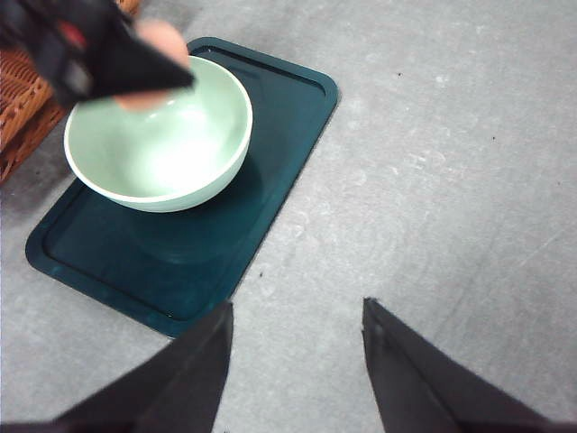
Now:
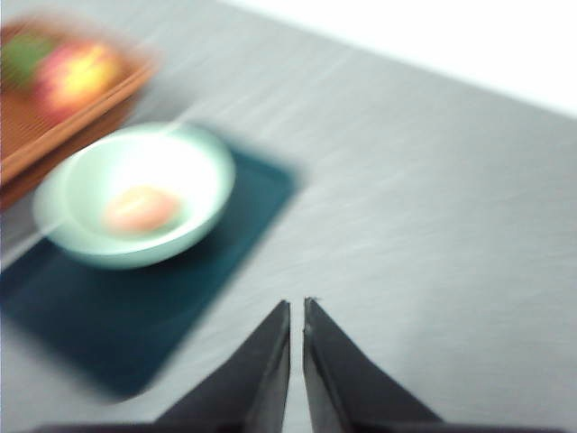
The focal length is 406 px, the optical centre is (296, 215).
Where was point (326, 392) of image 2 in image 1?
on the gripper
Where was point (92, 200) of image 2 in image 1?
[118, 136]
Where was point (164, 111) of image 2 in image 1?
[176, 16]
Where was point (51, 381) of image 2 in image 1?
[115, 328]
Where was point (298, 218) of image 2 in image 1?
[345, 133]
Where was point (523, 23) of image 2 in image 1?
out of view
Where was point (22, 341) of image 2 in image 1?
[77, 292]
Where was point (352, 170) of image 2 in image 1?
[402, 66]
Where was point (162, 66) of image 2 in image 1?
out of view
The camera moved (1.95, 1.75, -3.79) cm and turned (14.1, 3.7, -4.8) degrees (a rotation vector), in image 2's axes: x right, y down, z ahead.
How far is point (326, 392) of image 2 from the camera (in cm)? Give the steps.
In image 1: it moves with the camera, so can't triangulate
Depth ≈ 8.1 cm
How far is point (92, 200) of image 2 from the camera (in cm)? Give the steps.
In image 1: (118, 136)
Lens distortion: small
Corrected for the turn = (118, 136) rotated by (-14.1, -3.7, 4.8) degrees = (93, 220)
Shift in y = 220 - 200 = 20 px
Pixels from centre = 220 - 215 = 5 px
Depth = (focal length * move down - pixels from centre * move ahead) / shift = (406 * 1.75 - 5 * (-3.79)) / 20 = (710.5 - (-18.95)) / 20 = 729.45 / 20 = 36.5 cm
